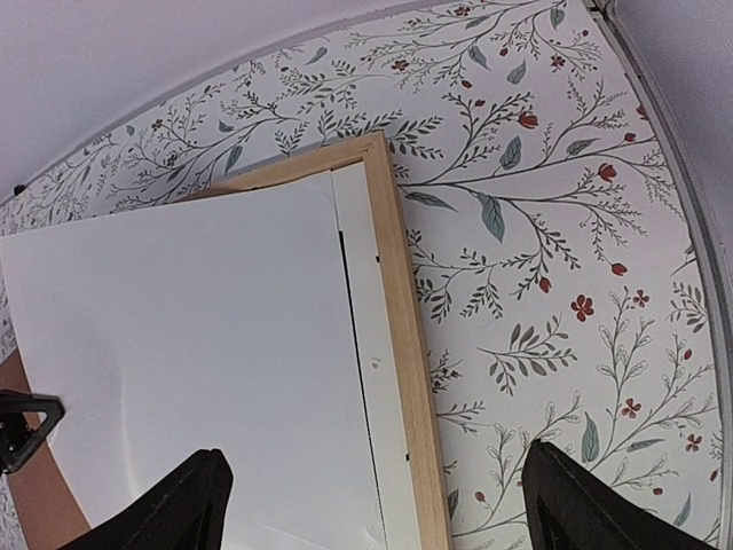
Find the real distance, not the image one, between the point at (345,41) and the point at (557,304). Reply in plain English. As the crow flies, the point at (345,41) to the point at (557,304) is 31.3 centimeters.
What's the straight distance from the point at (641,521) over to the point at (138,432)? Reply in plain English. Measured in 3D, the distance from the point at (641,521) to the point at (138,432) is 33.2 centimeters.
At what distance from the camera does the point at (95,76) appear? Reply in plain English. The picture puts the point at (95,76) at a depth of 36.9 centimeters.
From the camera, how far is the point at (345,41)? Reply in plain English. The point at (345,41) is at a depth of 34.7 centimeters.
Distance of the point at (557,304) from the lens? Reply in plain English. The camera is separated from the point at (557,304) by 24.3 centimeters.
